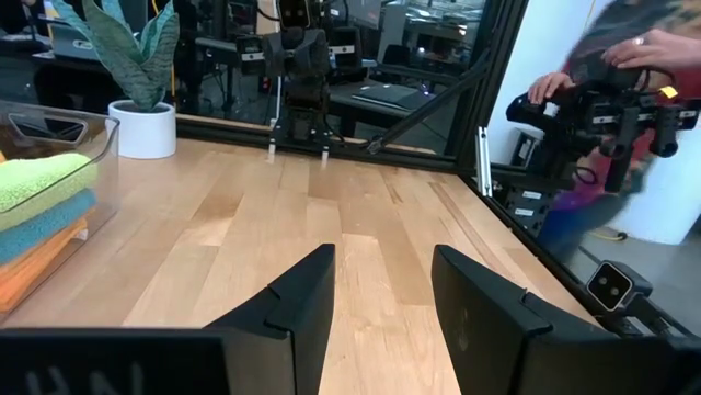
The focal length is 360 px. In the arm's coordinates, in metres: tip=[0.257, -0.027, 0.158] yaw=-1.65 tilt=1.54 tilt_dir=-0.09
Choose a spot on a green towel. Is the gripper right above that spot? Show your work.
Green towel: pixel (33, 176)
Where the gripper would land: below the picture
Gap right in the picture ~ -0.258 m
Gap up in the picture ~ 0.173 m
Picture right, in the arm's axes = (cos(yaw), sin(yaw)) = (cos(-1.65), sin(-1.65)) = (-0.079, -0.997)
Picture up, in the arm's axes = (-sin(yaw), cos(yaw)) = (0.997, -0.079)
Move = gap right * picture right + gap up * picture up = -0.258 * (-0.079, -0.997) + 0.173 * (0.997, -0.079) = (0.193, 0.244) m
Goal = tip + move = (0.257, -0.027) + (0.193, 0.244) = (0.450, 0.217) m
Distance to move = sqrt(0.193**2 + 0.244**2) = 0.311 m
Lined up (within 0.02 m)? 0.311 >= 0.02, so no
